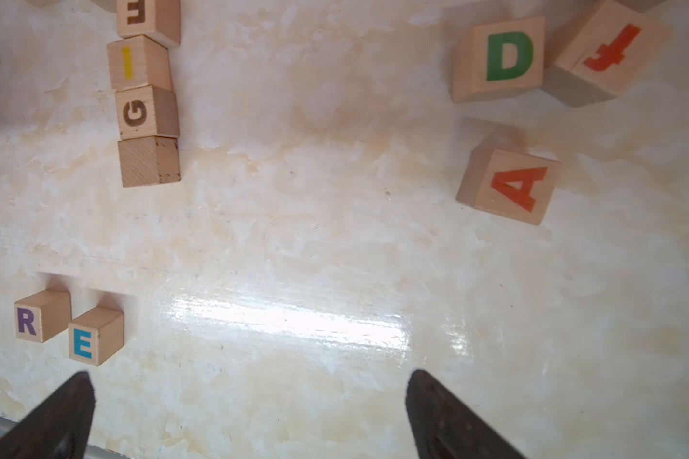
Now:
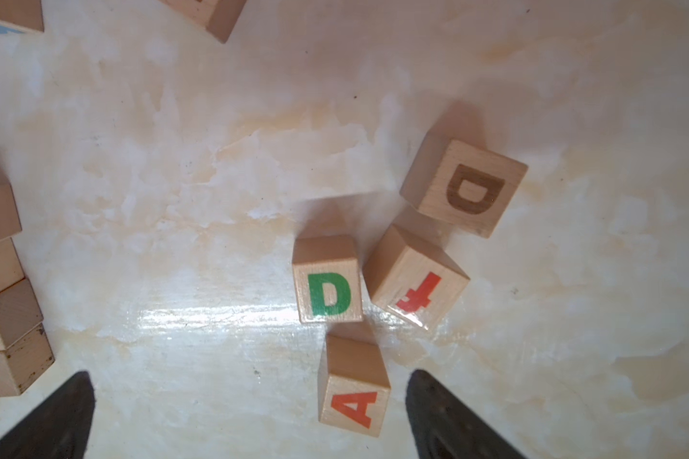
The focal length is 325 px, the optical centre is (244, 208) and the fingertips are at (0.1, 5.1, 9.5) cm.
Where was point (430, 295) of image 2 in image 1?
[624, 50]
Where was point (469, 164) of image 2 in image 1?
out of view
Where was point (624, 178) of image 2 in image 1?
out of view
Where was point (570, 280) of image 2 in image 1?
out of view
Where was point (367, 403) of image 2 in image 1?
[534, 181]
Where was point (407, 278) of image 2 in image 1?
[600, 34]
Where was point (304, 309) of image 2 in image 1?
[477, 76]
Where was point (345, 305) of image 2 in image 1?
[524, 67]
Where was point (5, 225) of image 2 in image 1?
[173, 30]
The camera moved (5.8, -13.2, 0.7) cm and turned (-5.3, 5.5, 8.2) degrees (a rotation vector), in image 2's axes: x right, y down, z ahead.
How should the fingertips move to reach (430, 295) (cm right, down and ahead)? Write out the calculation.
Same point in image 1: (624, 50)
Lens distortion: small
Without the rotation = (624, 50) rotated by (5.3, -5.5, -8.2) degrees = (549, -20)
Disparity in y = -20 - 295 = -315 px
Pixels from centre = -20 - 208 = -228 px
Depth = (focal length * move down - pixels from centre * move ahead) / disparity = (325 * (-13.2) - (-228) * 0.7) / (-315) = (-4290 - (-159.6)) / (-315) = -4130.4 / (-315) = 13.1 cm
Right of the camera: about 7.5 cm
Down from the camera: about 3.3 cm
Offset = (right, down, depth) - fingertips = (7.5, 3.3, 13.1) - (0.1, 5.1, 9.5) = (7.4, -1.8, 3.6) cm
Would closing now pinch that exact spot? no
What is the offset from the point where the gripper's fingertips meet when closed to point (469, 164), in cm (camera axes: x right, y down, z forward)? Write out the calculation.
Same point in image 1: out of view, so can't triangulate
Depth: about 12.4 cm
Right of the camera = (x - centre x) * depth / focal length = (469 - 244) * 12.4 / 325 = 8.6 cm
Down from the camera = (y - centre y) * depth / focal length = (164 - 208) * 12.4 / 325 = -1.7 cm
Offset = (right, down, depth) - fingertips = (8.6, -1.7, 12.4) - (0.1, 5.1, 9.5) = (8.5, -6.8, 2.9) cm
Would closing now pinch that exact spot? no
